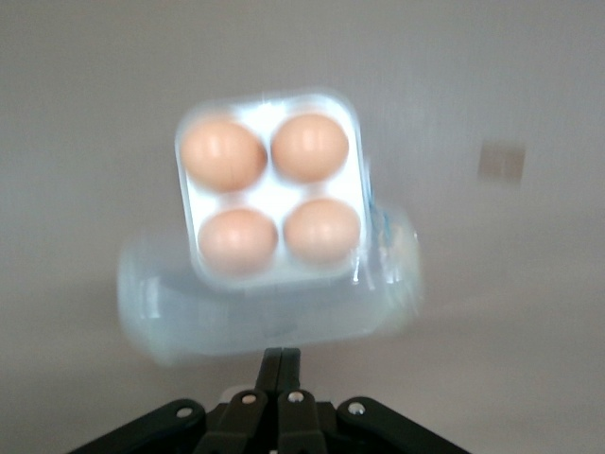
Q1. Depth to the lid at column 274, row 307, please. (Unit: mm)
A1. 221 mm

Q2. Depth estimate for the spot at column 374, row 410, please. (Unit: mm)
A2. 108 mm

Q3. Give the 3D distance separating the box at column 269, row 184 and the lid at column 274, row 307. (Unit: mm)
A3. 74 mm

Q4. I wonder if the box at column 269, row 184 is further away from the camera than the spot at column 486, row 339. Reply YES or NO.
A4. NO

